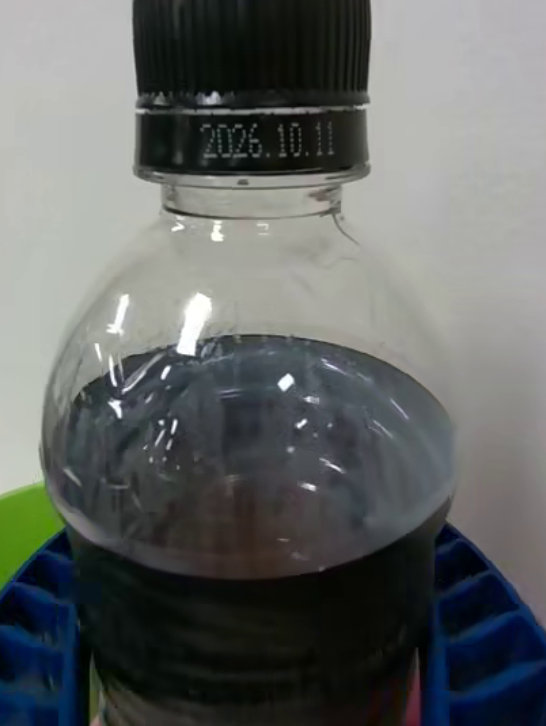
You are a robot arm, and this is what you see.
The camera sees the surface at <542, 211> at a depth of 28 centimetres.
Straight-line distance, the surface at <499, 221> to the surface at <542, 211>: 2 centimetres.
Comparing the surface at <427, 42> with the surface at <12, 30>, the object at greater depth is the surface at <12, 30>.
